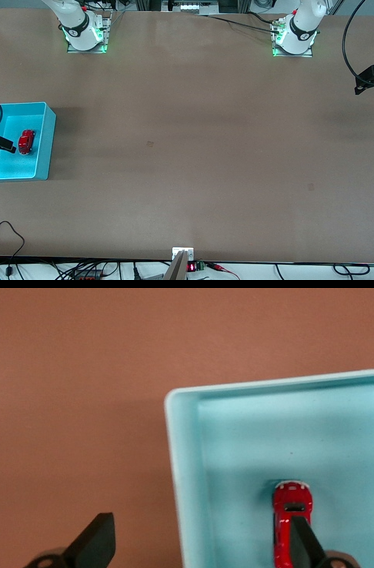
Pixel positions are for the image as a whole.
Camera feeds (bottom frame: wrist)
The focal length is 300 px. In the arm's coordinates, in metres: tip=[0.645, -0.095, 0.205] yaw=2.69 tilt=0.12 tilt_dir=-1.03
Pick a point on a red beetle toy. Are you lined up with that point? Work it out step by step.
Red beetle toy: at (286, 505)
Spot straight below the gripper: (230, 454)
Offset right in the picture ≈ 0.064 m
Offset up in the picture ≈ -0.050 m
Picture right, in the arm's axes = (cos(yaw), sin(yaw)) = (cos(2.69), sin(2.69)) = (-0.900, 0.436)
Picture up, in the arm's axes = (-sin(yaw), cos(yaw)) = (-0.436, -0.900)
Move = offset right · picture right + offset up · picture up = 0.064 · (-0.900, 0.436) + (-0.050) · (-0.436, -0.900) = (-0.036, 0.073) m
Goal = tip + move = (0.645, -0.095) + (-0.036, 0.073) = (0.609, -0.022) m
Distance to move = √((-0.036)² + 0.073²) = 0.081 m
Lined up (within 0.02 m)? 0.081 ≥ 0.02, so no
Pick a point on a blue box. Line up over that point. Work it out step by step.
Blue box: at (184, 483)
Spot straight below the gripper: (230, 454)
Offset right in the picture ≈ -0.039 m
Offset up in the picture ≈ -0.013 m
Picture right, in the arm's axes = (cos(yaw), sin(yaw)) = (cos(2.69), sin(2.69)) = (-0.900, 0.436)
Picture up, in the arm's axes = (-sin(yaw), cos(yaw)) = (-0.436, -0.900)
Move = offset right · picture right + offset up · picture up = -0.039 · (-0.900, 0.436) + (-0.013) · (-0.436, -0.900) = (0.041, -0.005) m
Goal = tip + move = (0.645, -0.095) + (0.041, -0.005) = (0.686, -0.100) m
Distance to move = √(0.041² + (-0.005)²) = 0.041 m
Lined up to begin with (within 0.02 m)? 0.041 ≥ 0.02, so no
